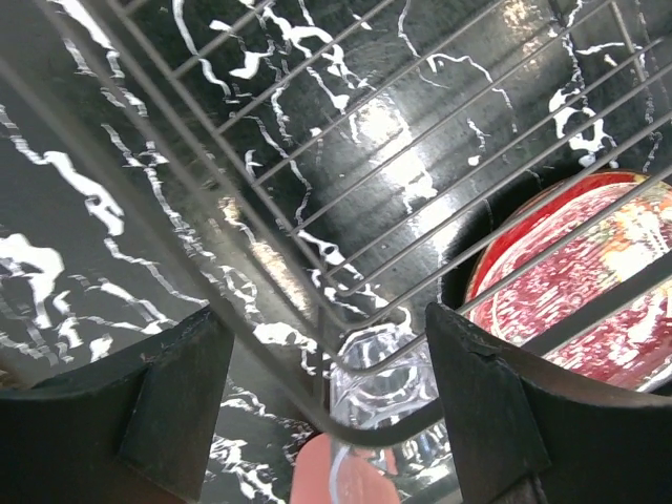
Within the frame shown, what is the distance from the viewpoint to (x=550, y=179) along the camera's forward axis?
241 mm

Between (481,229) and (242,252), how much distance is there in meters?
0.14

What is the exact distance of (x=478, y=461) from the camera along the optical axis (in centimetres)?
10.0

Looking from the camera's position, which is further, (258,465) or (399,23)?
(258,465)

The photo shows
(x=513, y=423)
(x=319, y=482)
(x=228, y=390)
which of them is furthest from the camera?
(x=228, y=390)

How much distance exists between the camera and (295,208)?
0.23 m

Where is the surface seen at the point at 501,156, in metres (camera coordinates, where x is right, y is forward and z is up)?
(0.094, 0.235, 0.057)

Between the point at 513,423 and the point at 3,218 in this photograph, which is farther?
the point at 3,218

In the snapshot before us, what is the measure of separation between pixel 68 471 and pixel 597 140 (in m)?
0.28

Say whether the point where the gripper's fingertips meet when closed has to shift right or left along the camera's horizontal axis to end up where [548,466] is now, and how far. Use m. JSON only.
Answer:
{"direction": "right", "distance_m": 0.037}

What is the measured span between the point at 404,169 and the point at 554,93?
9.3 centimetres

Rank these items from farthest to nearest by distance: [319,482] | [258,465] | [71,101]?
1. [258,465]
2. [319,482]
3. [71,101]

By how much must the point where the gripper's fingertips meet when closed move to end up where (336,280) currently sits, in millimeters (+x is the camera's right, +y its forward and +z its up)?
(1, 99, 4)

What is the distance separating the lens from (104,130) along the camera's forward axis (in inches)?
8.23

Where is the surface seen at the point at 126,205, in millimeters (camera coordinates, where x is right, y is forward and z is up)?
(-115, 222, 28)

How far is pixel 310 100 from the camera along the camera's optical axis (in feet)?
0.70

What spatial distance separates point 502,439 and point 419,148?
0.17m

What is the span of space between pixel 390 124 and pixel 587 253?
0.478ft

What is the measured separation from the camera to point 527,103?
0.23m

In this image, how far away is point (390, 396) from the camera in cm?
27.7

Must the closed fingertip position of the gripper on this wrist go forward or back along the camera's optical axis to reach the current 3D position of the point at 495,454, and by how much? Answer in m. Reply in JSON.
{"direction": "back", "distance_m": 0.059}

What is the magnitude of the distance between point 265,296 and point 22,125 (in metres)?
0.15

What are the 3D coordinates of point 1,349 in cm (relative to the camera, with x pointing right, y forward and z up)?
(-19.9, 24.0, -5.5)

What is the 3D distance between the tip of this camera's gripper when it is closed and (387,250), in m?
0.10

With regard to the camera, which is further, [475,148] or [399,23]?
[475,148]

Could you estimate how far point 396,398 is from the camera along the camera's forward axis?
278 millimetres

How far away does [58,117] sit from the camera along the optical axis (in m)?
0.20
